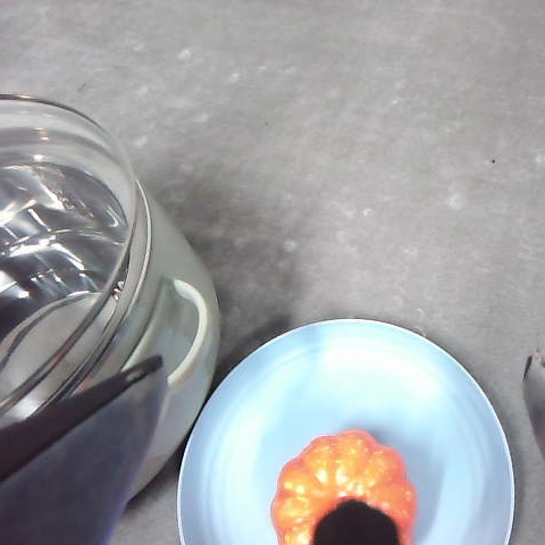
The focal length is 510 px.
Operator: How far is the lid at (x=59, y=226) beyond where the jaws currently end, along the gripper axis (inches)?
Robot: Still 9.5 in.
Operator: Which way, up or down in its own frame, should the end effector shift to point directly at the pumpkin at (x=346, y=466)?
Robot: In the tool frame, the vertical direction toward the pumpkin at (x=346, y=466) is down.
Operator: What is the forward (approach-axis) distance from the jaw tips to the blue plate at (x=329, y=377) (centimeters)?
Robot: Approximately 19.3 cm.
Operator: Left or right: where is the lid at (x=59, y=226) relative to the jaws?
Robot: I'd say left.
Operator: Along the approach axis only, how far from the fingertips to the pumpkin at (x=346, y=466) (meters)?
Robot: The pumpkin at (x=346, y=466) is 0.103 m ahead.
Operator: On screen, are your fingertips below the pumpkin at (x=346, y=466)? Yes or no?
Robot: No.
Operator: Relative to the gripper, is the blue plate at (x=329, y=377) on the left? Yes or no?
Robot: Yes.
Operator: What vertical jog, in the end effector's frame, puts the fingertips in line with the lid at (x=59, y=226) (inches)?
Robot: The gripper's vertical error to the lid at (x=59, y=226), expressed in its own frame, is 1.2 in down.
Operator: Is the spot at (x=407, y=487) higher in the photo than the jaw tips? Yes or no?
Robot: No.
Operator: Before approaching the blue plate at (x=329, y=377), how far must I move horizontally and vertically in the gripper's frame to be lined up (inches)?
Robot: Move the gripper 0.5 in left and 5.0 in down.
